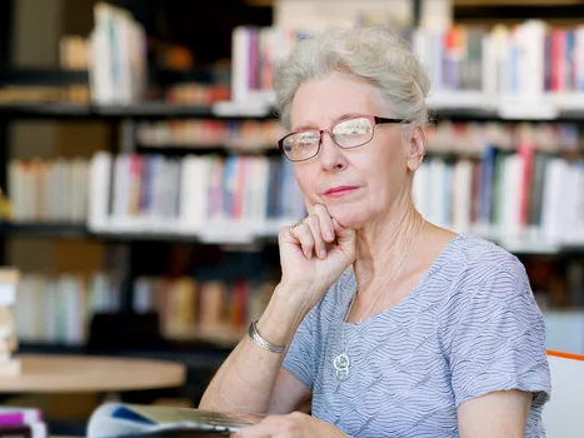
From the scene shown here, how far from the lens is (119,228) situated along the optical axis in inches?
180

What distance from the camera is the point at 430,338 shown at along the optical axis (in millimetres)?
1660

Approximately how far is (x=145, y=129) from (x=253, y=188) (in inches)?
85.9

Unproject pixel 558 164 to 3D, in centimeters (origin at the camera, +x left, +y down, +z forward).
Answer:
(-99, -20, 424)

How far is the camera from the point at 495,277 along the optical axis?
5.41 feet

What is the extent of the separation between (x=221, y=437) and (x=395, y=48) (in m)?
0.74

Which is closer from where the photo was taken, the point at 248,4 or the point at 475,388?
the point at 475,388

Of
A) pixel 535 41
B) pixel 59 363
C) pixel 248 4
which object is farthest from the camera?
pixel 248 4

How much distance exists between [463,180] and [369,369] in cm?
266

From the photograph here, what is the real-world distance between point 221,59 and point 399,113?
6.25 metres

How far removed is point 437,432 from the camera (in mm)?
1629

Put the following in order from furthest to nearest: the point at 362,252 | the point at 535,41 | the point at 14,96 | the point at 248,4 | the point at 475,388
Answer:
1. the point at 248,4
2. the point at 14,96
3. the point at 535,41
4. the point at 362,252
5. the point at 475,388

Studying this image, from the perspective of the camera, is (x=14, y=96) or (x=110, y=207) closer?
(x=110, y=207)

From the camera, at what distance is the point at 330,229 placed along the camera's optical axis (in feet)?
5.90

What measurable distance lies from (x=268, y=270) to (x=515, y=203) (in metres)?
1.80

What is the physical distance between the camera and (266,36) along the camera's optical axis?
14.8 ft

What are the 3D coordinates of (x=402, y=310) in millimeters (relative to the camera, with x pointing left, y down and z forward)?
(-165, 138, 1714)

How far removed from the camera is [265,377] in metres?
1.74

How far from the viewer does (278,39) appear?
452cm

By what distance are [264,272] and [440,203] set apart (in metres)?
1.61

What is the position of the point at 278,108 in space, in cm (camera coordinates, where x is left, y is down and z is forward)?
(2, -19, 192)

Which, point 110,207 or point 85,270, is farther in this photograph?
point 85,270

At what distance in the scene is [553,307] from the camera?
5.66m
